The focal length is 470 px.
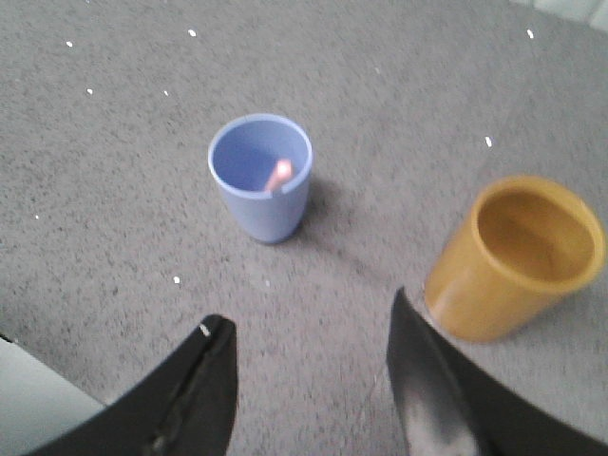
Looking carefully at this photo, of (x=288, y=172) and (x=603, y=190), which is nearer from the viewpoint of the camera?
(x=288, y=172)

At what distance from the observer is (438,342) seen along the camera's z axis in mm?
93

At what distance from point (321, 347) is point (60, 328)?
0.723ft

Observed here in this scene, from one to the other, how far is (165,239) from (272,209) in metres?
0.138

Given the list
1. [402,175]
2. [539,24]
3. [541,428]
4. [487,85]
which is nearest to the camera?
[541,428]

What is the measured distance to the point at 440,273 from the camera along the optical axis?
353 millimetres

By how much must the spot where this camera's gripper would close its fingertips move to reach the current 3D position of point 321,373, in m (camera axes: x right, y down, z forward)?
(0.014, 0.094, 0.262)

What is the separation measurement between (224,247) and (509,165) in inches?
11.62

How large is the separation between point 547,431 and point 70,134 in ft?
1.731

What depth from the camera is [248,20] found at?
0.585 metres

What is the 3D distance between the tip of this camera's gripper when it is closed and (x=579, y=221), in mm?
259

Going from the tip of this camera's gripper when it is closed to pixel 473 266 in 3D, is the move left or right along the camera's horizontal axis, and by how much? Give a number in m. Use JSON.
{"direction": "right", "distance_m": 0.105}

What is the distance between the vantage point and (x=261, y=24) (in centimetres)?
58.1

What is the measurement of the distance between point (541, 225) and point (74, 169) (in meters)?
0.427

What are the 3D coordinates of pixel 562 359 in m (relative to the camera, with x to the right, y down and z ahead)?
(0.212, 0.115, 0.382)

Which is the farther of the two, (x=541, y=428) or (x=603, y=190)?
(x=603, y=190)

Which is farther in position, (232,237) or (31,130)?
(31,130)

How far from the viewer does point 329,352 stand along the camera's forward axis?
386 mm

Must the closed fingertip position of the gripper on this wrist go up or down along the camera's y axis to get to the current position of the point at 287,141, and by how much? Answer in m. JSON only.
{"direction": "up", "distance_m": 0.093}

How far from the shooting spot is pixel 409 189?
18.22 inches

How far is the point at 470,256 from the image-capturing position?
0.295m

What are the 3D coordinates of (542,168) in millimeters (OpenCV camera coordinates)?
(243, -49, 473)

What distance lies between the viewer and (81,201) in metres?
0.458

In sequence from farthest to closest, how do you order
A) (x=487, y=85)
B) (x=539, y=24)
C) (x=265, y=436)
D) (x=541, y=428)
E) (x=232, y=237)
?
(x=539, y=24), (x=487, y=85), (x=232, y=237), (x=265, y=436), (x=541, y=428)

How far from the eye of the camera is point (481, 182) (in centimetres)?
46.6

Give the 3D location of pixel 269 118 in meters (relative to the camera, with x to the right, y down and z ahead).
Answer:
(-0.025, -0.078, 0.367)

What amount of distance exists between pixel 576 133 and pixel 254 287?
1.218 ft
